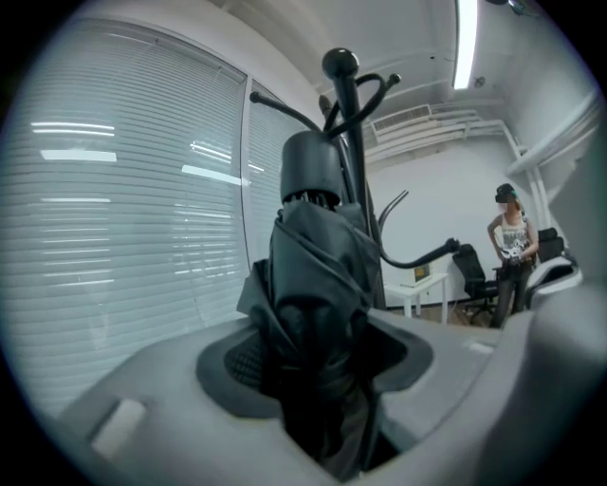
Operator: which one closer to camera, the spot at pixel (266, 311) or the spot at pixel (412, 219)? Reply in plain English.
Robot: It looks like the spot at pixel (266, 311) is nearer.
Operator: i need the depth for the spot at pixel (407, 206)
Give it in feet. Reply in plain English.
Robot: About 6.9 feet from the camera.
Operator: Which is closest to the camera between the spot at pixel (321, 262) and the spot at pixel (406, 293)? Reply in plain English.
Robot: The spot at pixel (321, 262), I think.
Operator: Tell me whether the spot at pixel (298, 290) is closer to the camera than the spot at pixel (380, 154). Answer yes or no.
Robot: yes
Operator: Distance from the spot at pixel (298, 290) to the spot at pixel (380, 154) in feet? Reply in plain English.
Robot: That's roughly 9.7 feet.
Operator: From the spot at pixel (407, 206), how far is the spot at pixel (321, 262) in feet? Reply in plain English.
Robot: ~9.0 feet
